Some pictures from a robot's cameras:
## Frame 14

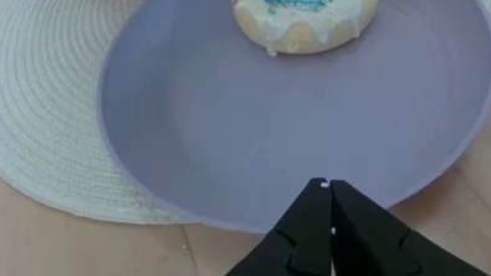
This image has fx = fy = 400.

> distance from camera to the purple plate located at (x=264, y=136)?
19.5 cm
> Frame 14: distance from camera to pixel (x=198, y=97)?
21.7 cm
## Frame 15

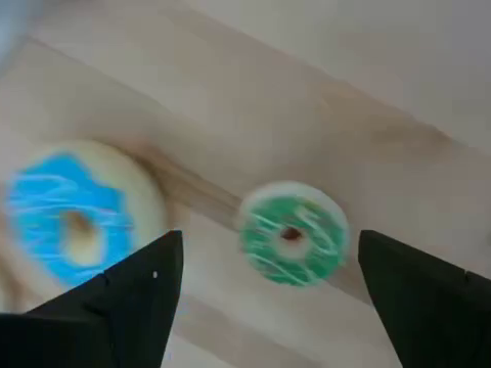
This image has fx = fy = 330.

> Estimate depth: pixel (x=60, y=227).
15.8 cm
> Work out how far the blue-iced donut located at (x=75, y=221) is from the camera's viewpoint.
15.5 cm
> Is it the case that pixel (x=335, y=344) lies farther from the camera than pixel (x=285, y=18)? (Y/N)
Y
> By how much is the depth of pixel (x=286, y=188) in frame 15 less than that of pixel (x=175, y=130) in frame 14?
5.5 cm
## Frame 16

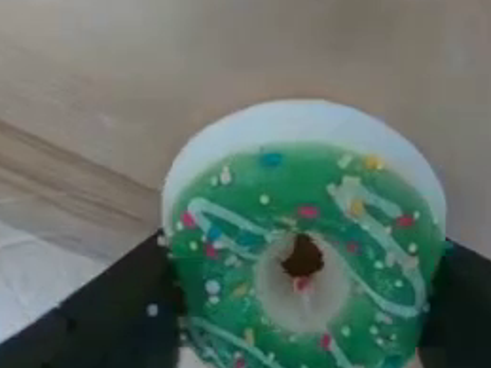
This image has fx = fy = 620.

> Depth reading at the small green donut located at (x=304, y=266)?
9.5 cm
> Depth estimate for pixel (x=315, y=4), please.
8.7 cm
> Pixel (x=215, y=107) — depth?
9.5 cm
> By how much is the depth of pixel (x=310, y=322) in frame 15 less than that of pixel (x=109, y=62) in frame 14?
4.5 cm
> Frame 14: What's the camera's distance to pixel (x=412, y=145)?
17.1 cm
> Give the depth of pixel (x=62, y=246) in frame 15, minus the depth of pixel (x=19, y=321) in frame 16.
4.6 cm
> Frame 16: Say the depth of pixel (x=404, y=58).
9.0 cm
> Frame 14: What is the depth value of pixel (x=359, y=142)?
18.0 cm
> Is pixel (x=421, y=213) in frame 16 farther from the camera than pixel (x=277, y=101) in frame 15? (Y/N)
N
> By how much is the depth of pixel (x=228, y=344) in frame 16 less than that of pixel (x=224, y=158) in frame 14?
10.2 cm
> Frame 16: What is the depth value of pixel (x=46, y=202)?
10.5 cm
